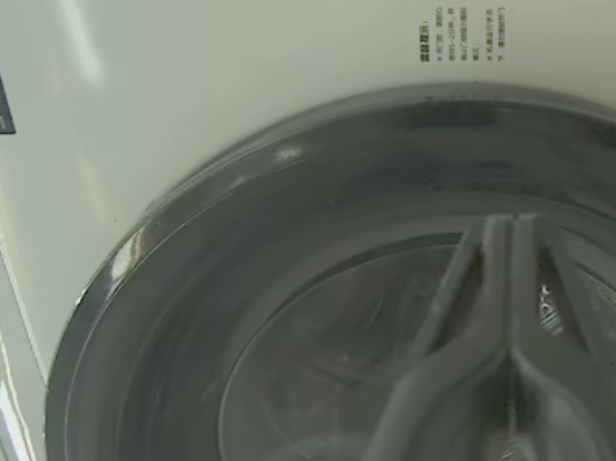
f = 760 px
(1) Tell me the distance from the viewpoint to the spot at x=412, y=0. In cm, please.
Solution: 38.9
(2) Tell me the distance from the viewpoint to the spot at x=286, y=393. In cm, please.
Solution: 53.6
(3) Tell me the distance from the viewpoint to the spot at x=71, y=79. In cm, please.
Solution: 43.0
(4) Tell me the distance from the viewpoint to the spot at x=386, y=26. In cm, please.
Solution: 39.6
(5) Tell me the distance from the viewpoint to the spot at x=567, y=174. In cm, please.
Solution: 39.6
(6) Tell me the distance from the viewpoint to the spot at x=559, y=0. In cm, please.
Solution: 37.8
